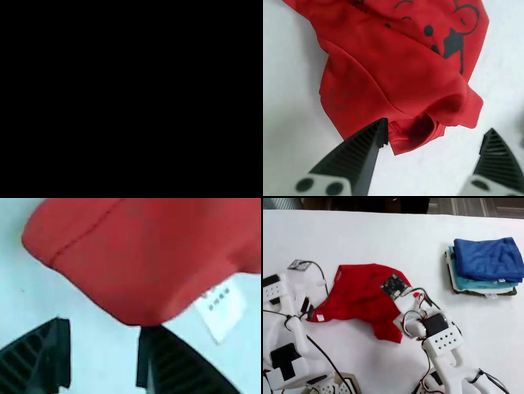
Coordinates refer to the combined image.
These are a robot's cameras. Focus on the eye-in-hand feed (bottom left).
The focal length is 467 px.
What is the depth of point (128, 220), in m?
0.149
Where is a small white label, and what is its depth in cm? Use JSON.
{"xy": [223, 310], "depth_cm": 17.3}
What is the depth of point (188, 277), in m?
0.146
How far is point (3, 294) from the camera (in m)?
0.169
